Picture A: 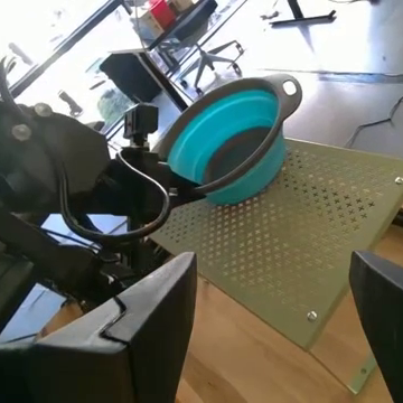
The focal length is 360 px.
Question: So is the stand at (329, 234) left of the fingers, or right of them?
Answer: Right

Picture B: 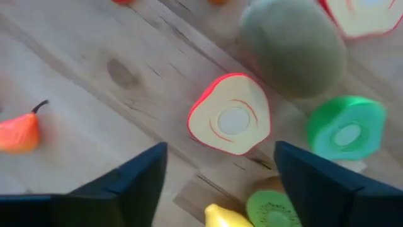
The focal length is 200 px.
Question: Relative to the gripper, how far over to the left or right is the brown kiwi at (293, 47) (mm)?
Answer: Right: 37 mm

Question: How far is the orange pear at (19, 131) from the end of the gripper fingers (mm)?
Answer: 176 mm

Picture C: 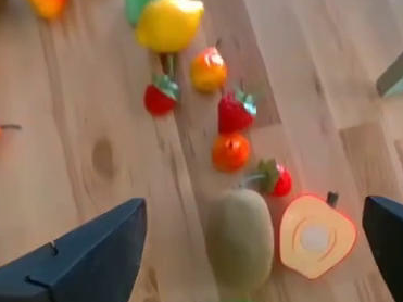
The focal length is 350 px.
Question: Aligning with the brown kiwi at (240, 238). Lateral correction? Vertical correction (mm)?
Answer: Left: 3 mm, down: 84 mm

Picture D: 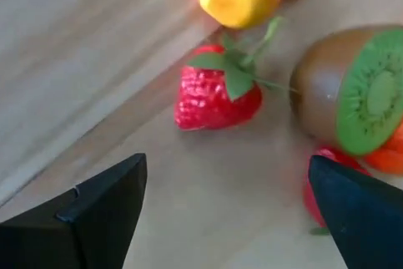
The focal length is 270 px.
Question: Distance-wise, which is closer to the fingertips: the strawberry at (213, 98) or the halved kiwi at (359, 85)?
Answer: The strawberry

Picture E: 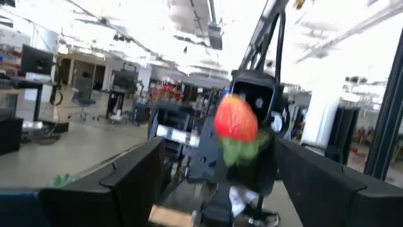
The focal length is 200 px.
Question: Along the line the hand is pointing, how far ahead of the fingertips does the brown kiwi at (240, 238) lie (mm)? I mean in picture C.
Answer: 105 mm

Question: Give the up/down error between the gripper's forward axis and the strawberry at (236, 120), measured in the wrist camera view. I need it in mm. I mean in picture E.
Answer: Up: 18 mm

